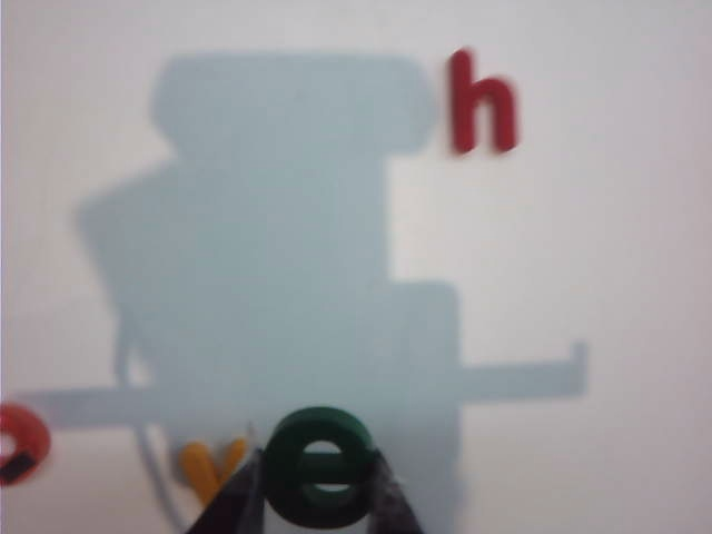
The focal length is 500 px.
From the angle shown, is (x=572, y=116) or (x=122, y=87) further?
(x=572, y=116)

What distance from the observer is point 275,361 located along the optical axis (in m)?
0.165

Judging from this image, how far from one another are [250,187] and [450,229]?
0.067 m

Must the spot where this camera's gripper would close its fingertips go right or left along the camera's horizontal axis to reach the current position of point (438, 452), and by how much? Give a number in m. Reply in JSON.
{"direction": "right", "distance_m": 0.036}

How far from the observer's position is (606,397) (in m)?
0.184

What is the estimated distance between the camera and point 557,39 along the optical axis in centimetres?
17.1

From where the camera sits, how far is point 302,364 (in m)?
0.167

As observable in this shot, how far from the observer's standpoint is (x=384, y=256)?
6.61 inches

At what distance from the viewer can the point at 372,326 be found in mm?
169

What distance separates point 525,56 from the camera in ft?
0.557

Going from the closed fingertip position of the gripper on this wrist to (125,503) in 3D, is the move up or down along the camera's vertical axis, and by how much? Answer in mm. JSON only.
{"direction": "down", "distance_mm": 39}

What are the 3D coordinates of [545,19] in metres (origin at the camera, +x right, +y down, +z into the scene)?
(0.061, -0.082, 0.170)

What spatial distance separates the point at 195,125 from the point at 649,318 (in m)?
0.170

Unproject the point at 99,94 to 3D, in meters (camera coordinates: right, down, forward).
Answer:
(-0.078, -0.051, 0.150)

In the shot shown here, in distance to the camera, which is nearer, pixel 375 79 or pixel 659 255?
pixel 375 79

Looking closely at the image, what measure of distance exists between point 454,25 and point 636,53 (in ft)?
0.217

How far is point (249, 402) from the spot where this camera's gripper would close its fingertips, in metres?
0.075

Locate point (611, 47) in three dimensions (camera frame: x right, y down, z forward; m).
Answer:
(0.085, -0.075, 0.174)

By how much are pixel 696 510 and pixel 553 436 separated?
7.0 cm

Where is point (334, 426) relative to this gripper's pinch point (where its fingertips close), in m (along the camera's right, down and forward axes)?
(0.004, -0.007, 0.000)

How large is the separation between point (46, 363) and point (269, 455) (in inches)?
3.92

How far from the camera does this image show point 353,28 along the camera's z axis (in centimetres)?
16.0

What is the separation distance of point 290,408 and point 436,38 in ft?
0.427

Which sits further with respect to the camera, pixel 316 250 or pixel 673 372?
pixel 673 372

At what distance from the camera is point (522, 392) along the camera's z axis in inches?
7.06
